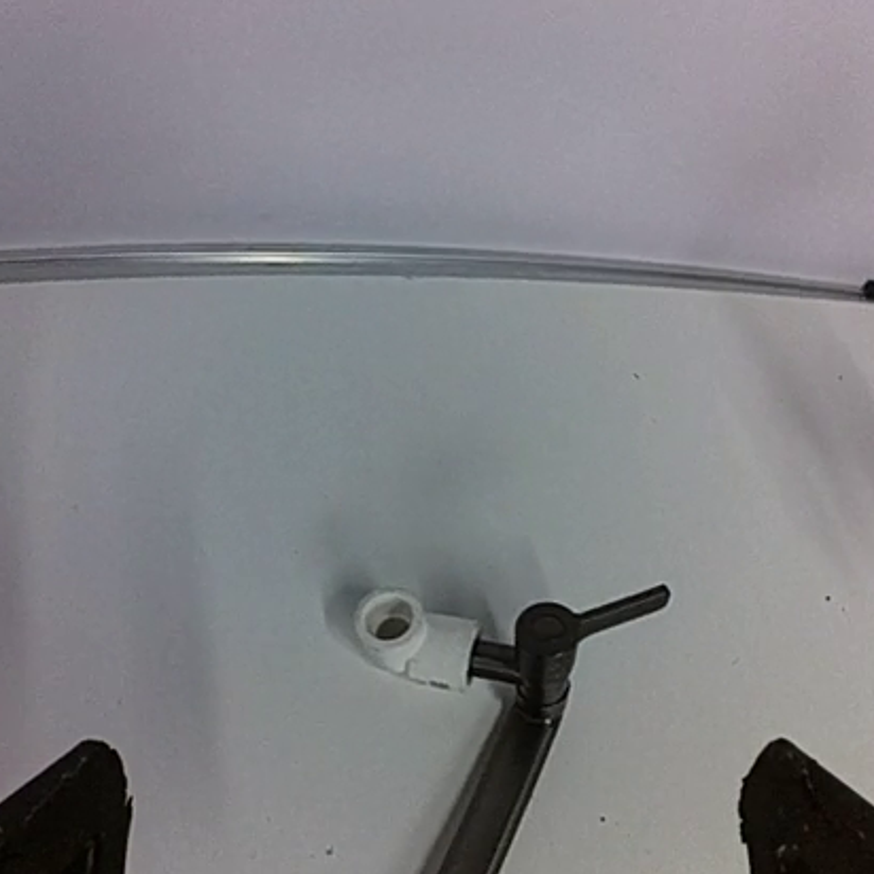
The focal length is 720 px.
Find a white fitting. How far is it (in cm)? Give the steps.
Pixel: (425, 645)
Opposite edges: (356, 614), (468, 661)
Apparent span = √((468 - 356)² + (661 - 614)²) = 121 px
Real span ≈ 6.0 cm
Depth = focal length · real span / apparent span = 720 · 6.0 / 121 = 35.7 cm
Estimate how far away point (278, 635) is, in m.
0.357
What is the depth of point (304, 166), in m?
0.486
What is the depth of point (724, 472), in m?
0.518
